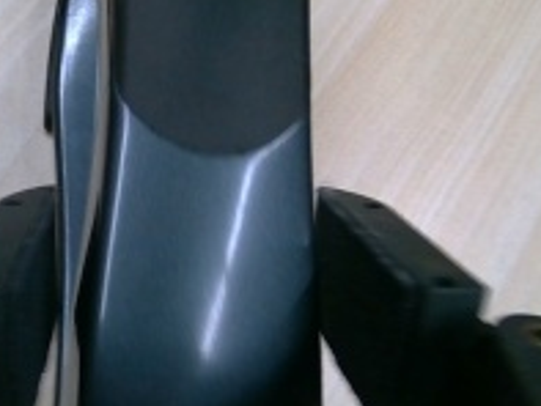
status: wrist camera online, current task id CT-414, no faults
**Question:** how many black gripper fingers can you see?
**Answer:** two

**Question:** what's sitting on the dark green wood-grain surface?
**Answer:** the surface is pale beige, not green; a dark glossy object is on it

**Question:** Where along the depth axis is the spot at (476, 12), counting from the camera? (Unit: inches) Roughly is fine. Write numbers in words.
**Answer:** Nine inches

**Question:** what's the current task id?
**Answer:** CT-414

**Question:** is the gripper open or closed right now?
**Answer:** open, with its fingers apart on either side of an object

